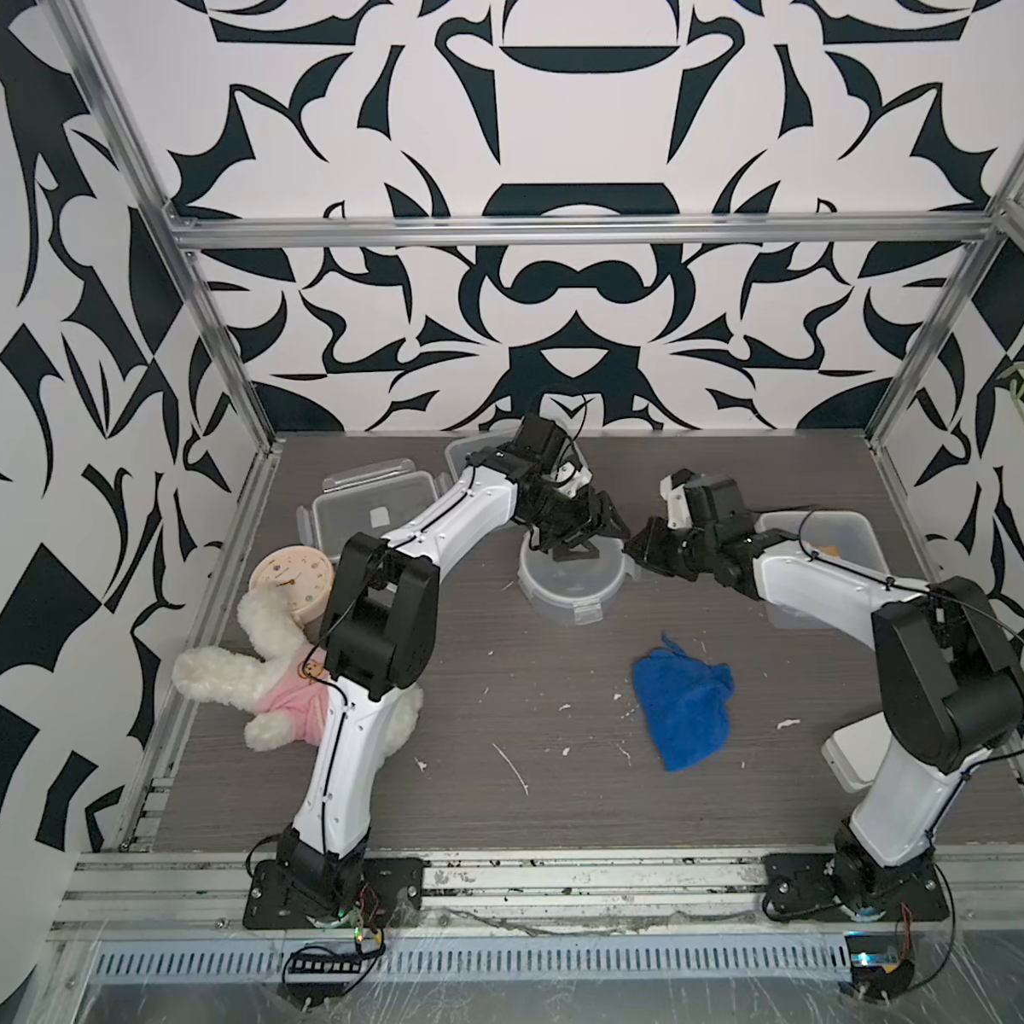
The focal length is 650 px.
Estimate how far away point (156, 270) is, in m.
0.960
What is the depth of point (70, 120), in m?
0.776
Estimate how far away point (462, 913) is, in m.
0.738
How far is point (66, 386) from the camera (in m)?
0.764
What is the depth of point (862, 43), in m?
0.775
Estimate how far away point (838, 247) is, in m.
0.990
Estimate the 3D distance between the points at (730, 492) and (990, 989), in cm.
59.8
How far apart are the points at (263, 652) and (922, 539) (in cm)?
108.6
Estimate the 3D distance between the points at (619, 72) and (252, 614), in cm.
85.7
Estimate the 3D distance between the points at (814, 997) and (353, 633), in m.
0.629
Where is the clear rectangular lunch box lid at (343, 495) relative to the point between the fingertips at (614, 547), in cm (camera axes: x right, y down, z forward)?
-45.4, -7.7, 18.9
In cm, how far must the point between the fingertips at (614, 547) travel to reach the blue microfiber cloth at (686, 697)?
22.7
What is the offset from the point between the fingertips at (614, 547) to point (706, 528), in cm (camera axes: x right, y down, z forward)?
8.8, -3.5, -18.4
